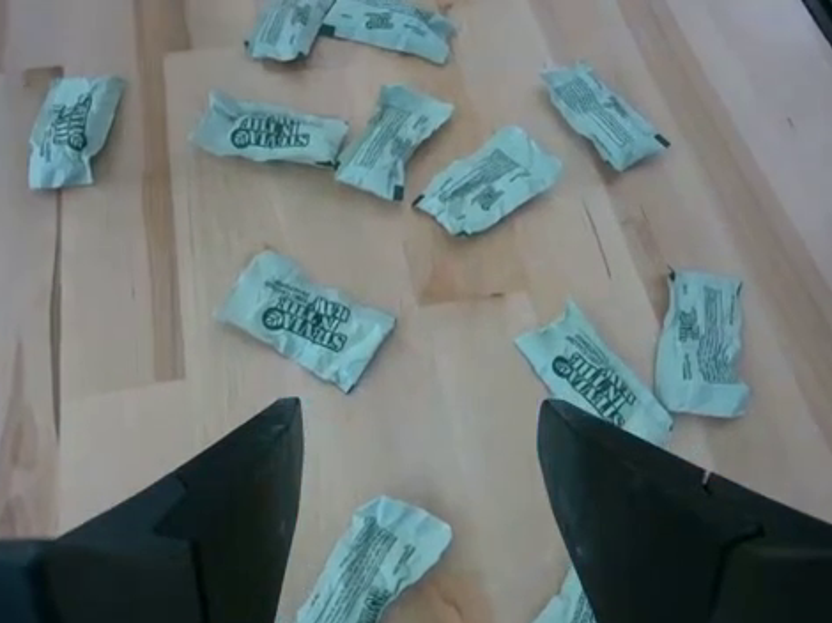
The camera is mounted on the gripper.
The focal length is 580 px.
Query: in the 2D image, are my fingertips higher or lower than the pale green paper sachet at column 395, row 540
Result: Higher.
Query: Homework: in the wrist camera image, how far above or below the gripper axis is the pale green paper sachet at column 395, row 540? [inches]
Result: 2.8 inches down.
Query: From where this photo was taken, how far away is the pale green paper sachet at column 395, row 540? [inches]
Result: 7.2 inches.
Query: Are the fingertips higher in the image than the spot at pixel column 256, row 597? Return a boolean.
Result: True.
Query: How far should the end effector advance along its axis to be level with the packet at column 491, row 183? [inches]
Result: 5.7 inches.
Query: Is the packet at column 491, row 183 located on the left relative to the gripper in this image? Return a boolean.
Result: False
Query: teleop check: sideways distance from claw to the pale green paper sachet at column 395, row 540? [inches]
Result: 0.1 inches left.
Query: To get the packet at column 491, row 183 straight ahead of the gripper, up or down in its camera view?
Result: Up.
